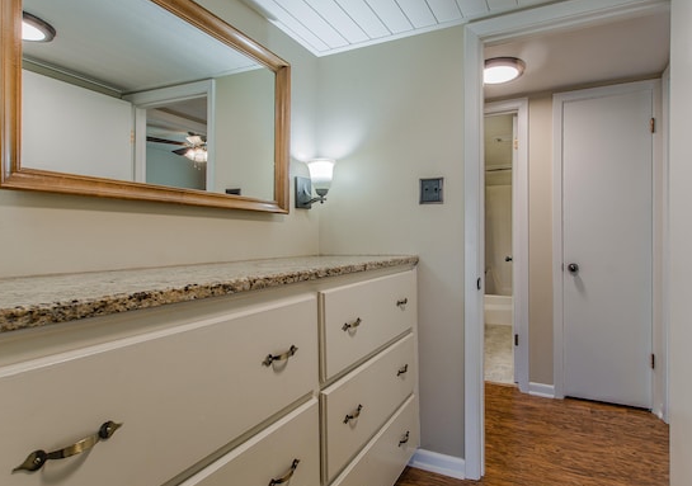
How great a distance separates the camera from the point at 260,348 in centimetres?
87

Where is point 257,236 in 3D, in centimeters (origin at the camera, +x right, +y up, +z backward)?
(-37, 3, -160)

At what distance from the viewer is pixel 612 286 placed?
232 cm

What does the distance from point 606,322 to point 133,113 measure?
110 inches

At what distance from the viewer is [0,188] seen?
2.92ft

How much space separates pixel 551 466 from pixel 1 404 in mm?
2053

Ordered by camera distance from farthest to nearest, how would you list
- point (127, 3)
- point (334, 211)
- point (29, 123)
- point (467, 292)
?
1. point (334, 211)
2. point (467, 292)
3. point (127, 3)
4. point (29, 123)

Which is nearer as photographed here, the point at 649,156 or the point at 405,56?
the point at 405,56

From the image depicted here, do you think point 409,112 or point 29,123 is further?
point 409,112

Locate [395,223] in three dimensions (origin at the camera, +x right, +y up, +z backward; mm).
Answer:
(247, 93, -1807)

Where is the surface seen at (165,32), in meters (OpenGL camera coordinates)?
(-0.58, 0.68, -1.24)

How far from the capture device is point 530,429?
6.78ft

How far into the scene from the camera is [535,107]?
255 centimetres

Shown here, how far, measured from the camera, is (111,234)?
108 cm

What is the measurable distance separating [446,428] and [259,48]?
6.15ft

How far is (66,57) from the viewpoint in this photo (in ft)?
3.30

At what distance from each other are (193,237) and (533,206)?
224 centimetres

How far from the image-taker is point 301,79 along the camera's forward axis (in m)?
1.87

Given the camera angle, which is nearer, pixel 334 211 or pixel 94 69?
pixel 94 69

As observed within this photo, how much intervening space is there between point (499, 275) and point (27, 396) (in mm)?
5541

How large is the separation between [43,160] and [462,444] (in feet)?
6.03

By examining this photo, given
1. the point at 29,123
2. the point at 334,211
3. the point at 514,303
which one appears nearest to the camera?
the point at 29,123

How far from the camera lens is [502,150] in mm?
4595
